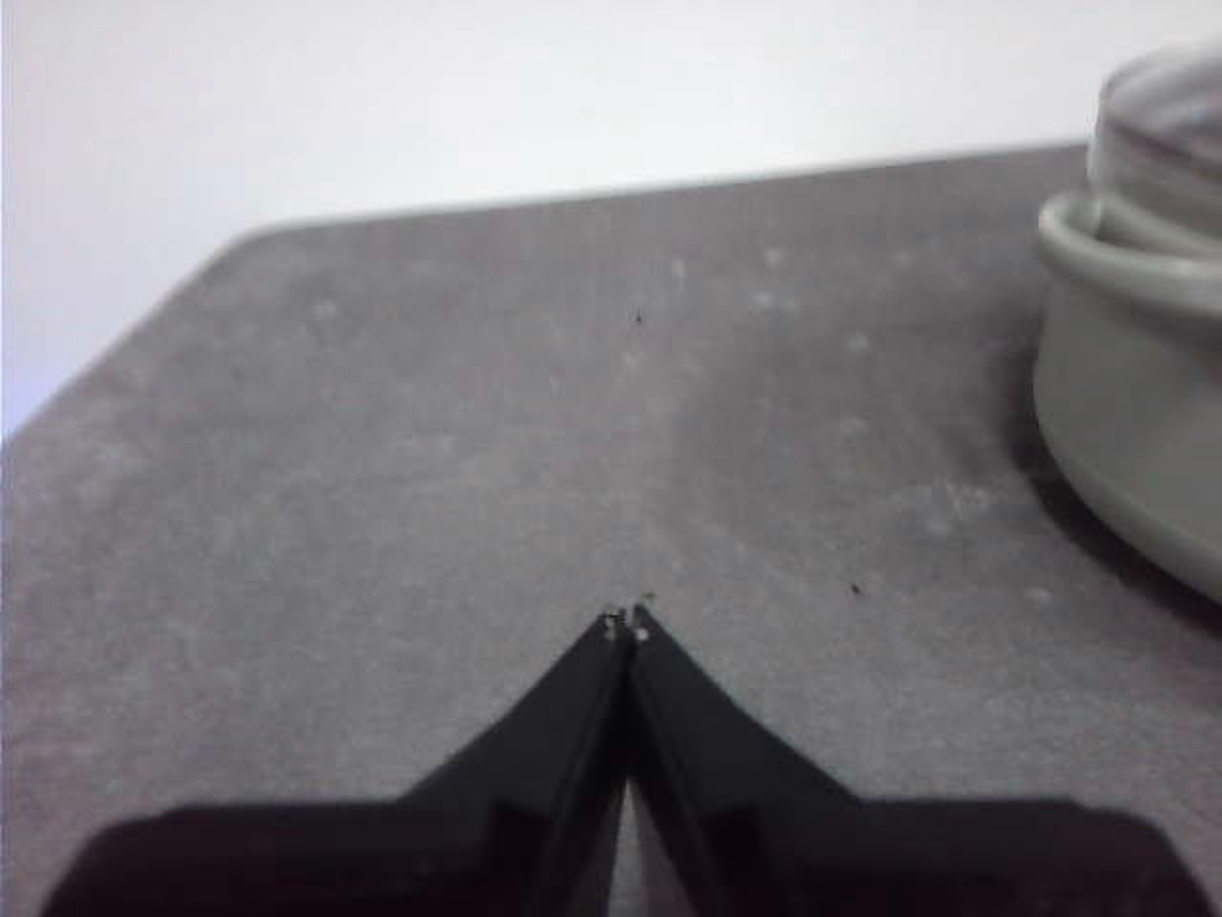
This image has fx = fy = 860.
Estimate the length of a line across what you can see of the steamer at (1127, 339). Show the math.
True size ≈ 17.0 cm
Edges: (1127, 65), (1127, 541)
Apparent size = 541 − 65 = 476 px
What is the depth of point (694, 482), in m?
0.367
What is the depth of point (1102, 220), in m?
0.262
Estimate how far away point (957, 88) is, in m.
0.714
